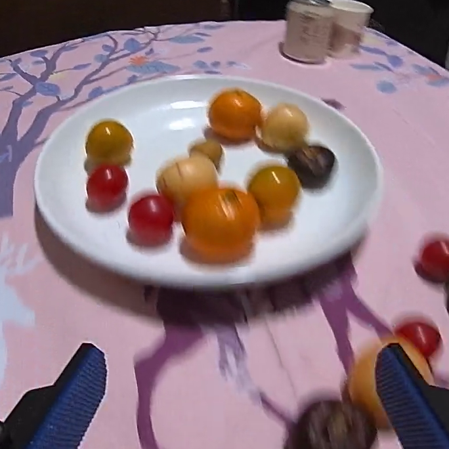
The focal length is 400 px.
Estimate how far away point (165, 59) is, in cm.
49.0
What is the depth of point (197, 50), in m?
0.516
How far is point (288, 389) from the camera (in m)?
0.203
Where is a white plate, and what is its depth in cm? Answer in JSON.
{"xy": [163, 113], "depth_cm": 36.2}
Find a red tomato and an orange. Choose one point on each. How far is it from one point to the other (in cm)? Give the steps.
Red tomato: pixel (152, 216), depth: about 24.2 cm
Orange: pixel (221, 219), depth: about 22.8 cm
Gap across the image: about 4.3 cm
Depth gap = 24.2 - 22.8 = 1.4 cm
Total distance = sqrt(gap across the image^2 + depth gap^2) = sqrt(4.3^2 + 1.4^2) = 4.5 cm
